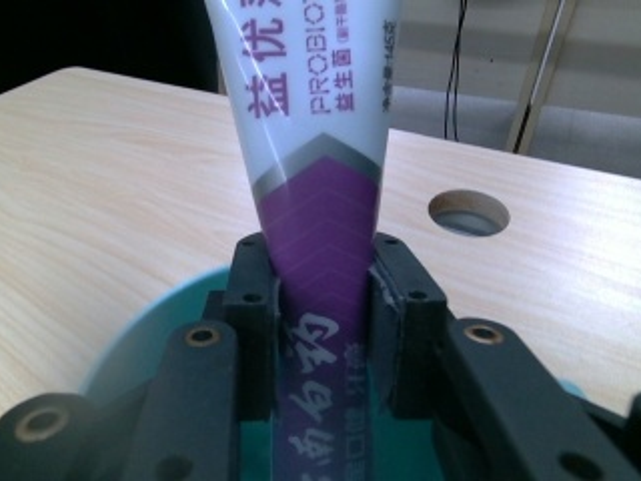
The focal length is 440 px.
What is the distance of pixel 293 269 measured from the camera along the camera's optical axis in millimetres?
83

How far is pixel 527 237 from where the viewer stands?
27.4cm

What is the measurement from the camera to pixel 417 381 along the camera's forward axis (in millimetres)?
80

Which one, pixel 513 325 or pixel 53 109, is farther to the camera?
pixel 53 109

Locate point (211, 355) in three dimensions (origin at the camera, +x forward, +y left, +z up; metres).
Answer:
(0.064, 0.017, -0.017)

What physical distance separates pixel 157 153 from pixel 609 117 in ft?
4.022

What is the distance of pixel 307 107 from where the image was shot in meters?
0.072

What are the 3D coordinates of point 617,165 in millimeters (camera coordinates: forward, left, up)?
(1253, -798, 203)

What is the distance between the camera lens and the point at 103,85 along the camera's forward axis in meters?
0.494

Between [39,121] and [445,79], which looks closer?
[39,121]

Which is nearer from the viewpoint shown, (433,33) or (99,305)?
(99,305)

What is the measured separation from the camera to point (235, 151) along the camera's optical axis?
36.6 centimetres

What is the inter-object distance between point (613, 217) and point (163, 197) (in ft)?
0.987

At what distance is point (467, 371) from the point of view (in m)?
0.066

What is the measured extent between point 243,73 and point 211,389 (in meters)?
0.050

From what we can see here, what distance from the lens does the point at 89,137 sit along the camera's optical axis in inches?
15.72

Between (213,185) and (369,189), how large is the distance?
10.53 inches

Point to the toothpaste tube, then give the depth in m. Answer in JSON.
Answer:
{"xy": [323, 215], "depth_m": 0.079}
